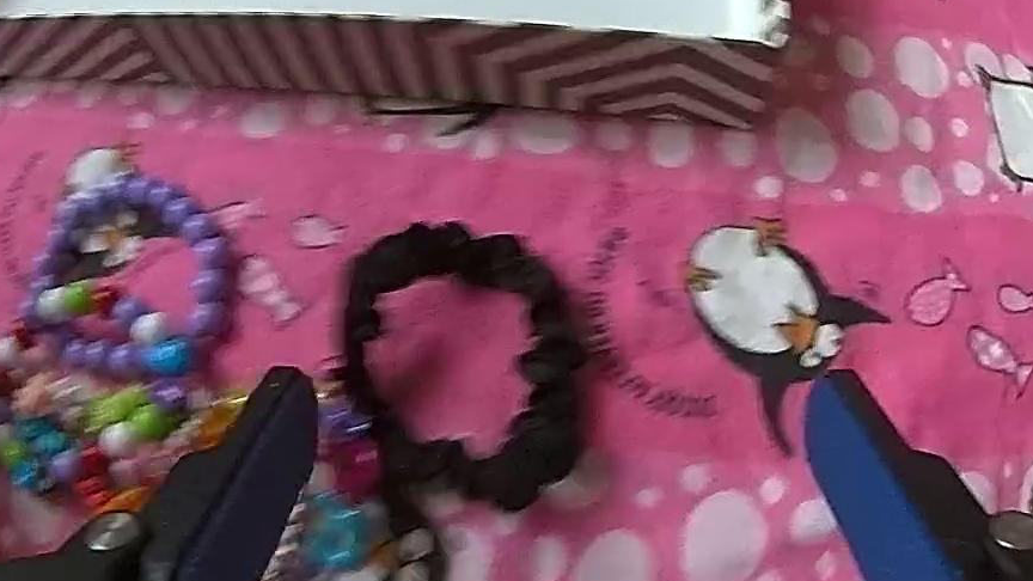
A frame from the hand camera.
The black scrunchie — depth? 5.7 inches
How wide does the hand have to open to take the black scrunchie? 2.1 inches
